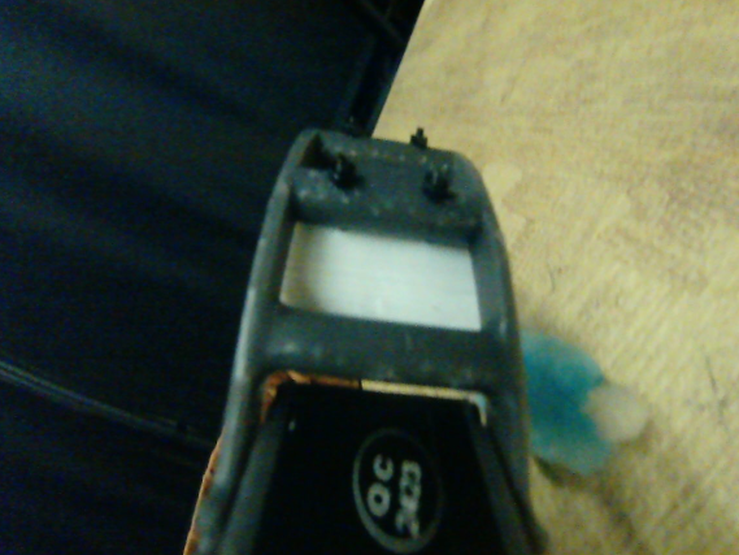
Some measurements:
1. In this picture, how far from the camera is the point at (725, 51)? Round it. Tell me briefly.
12 centimeters or so.
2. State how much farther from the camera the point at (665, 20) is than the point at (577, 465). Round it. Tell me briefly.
by 2 centimeters
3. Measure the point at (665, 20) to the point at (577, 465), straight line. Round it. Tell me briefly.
About 17 centimeters, straight-line.
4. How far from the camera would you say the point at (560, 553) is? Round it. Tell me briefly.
Its depth is about 12 centimeters.
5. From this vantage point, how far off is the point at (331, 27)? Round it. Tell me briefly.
It's 70 centimeters away.
